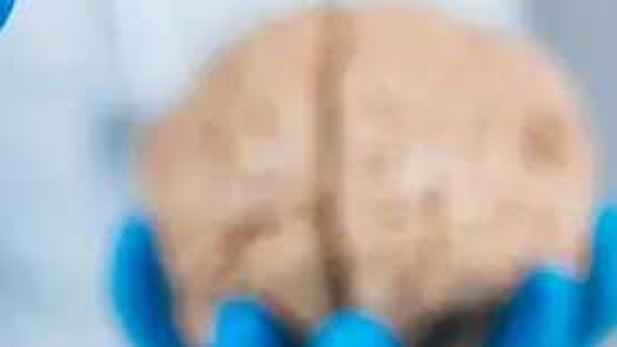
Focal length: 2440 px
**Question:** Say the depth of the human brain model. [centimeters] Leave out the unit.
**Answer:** 74.4

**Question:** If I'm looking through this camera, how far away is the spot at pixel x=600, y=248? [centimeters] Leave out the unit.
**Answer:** 79.6

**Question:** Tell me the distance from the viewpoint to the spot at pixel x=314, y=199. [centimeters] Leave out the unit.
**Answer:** 75.3

